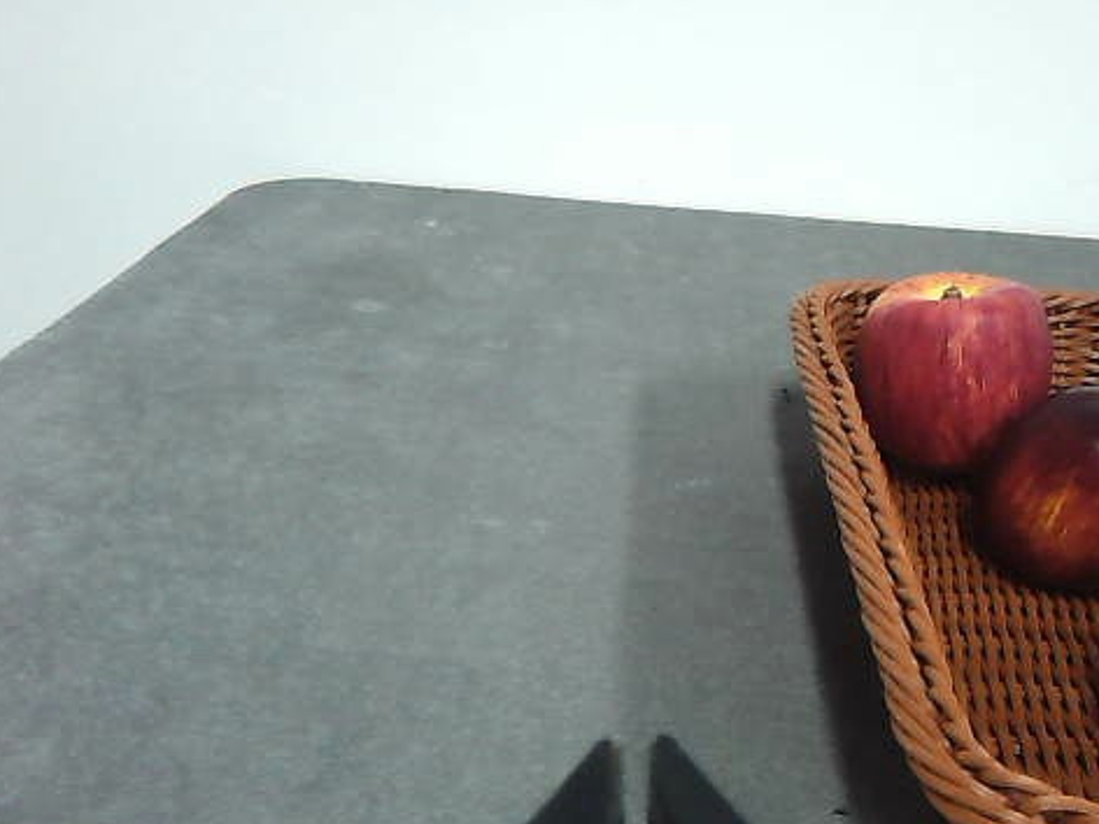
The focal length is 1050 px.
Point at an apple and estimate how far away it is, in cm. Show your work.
Location: (953, 345)
Edge pixels: (953, 273), (953, 471)
Size in the image = 471 − 273 = 198 px
Actual size ≈ 7.2 cm
Depth = focal length × actual size ÷ size in the image = 1050 × 7.2 ÷ 198 = 38.2 cm
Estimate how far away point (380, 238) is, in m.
0.630
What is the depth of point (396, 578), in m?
0.345
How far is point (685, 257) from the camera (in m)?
0.632
